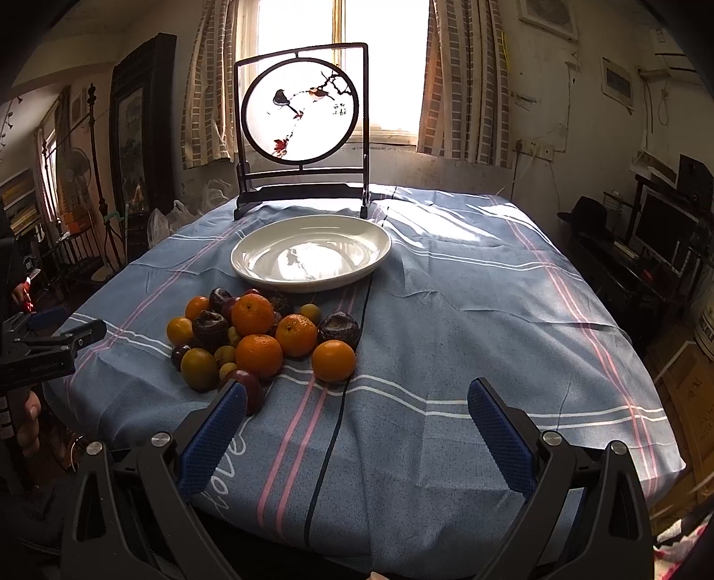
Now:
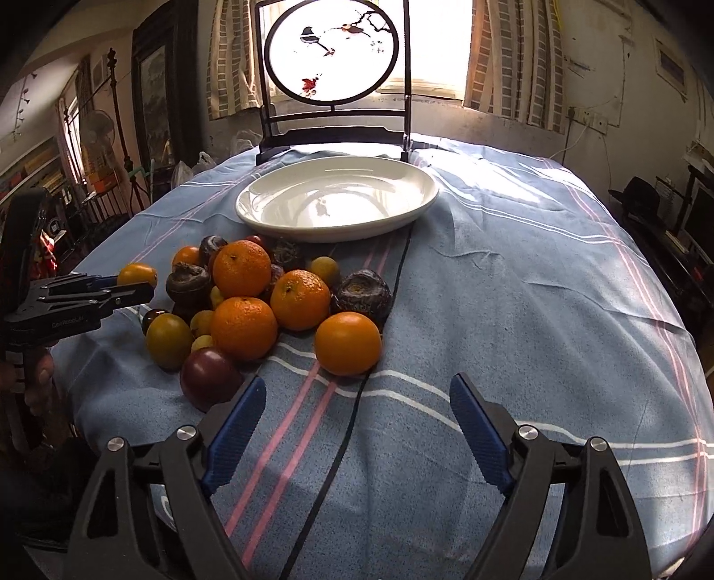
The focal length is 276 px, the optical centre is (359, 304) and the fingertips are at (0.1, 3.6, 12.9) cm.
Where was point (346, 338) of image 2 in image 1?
[333, 356]
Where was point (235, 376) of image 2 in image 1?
[260, 389]
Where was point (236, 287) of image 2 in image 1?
[252, 328]
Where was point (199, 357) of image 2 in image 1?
[234, 376]
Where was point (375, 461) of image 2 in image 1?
[360, 426]
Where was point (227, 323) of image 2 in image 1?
[251, 352]
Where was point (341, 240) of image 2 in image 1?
[319, 290]
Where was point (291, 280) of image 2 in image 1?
[290, 322]
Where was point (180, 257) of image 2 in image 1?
[193, 305]
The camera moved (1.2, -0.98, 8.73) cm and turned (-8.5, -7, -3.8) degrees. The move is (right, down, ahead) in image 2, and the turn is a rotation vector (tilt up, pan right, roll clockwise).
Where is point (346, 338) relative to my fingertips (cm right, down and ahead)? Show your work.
Same point in image 1: (333, 356)
Lens distortion: small
Corrected for the turn = (333, 356) rotated by (8.5, 7, 3.8) degrees = (365, 314)
Shift in y = 314 - 338 = -24 px
Pixels from centre = 314 - 304 = 10 px
Depth = (focal length * move down - pixels from centre * move ahead) / shift = (276 * (-0.98) - 10 * 8.73) / (-24) = (-270.48 - 87.3) / (-24) = -357.78 / (-24) = 14.9 cm
Right of the camera = (x - centre x) * depth / focal length = (346 - 359) * 14.9 / 276 = -0.7 cm
Down from the camera = (y - centre y) * depth / focal length = (338 - 304) * 14.9 / 276 = 1.8 cm
Offset = (right, down, depth) - fingertips = (-0.7, 1.8, 14.9) - (0.1, 3.6, 12.9) = (-0.8, -1.8, 2.0) cm
Between the fingers? no
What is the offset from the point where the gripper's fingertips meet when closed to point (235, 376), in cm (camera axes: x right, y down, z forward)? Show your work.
Same point in image 1: (260, 389)
Lens distortion: large, but it mostly cancels out here
Corrected for the turn = (260, 389) rotated by (8.5, 7, 3.8) degrees = (295, 339)
Shift in x = 295 - 235 = 60 px
Pixels from centre = 295 - 359 = -64 px
Depth = (focal length * move right - pixels from centre * move ahead) / shift = (276 * 1.2 - (-64) * 8.73) / 60 = (331.2 - (-558.72)) / 60 = 889.92 / 60 = 14.8 cm
Right of the camera: about -7.3 cm
Down from the camera: about 4.3 cm
Offset = (right, down, depth) - fingertips = (-7.3, 4.3, 14.8) - (0.1, 3.6, 12.9) = (-7.4, 0.7, 1.9) cm
Between the fingers? no
